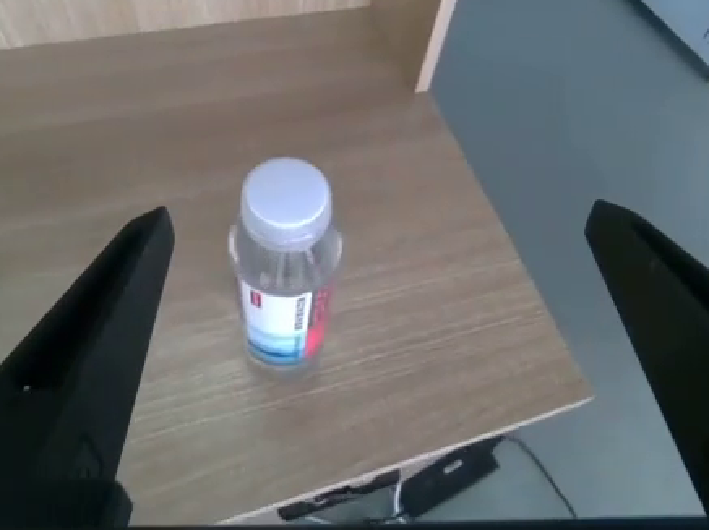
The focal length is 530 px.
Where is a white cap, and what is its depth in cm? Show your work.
Position in the image: (284, 195)
Edge pixels: (285, 158), (285, 250)
Size in pixels = 250 − 158 = 92 px
Actual size ≈ 4.1 cm
Distance = focal length × actual size ÷ size in pixels = 530 × 4.1 ÷ 92 = 23.6 cm
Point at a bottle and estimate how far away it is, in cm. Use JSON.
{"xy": [284, 237], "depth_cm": 22.8}
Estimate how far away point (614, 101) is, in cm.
171.7
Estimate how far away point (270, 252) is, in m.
0.24
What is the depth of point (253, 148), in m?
0.50
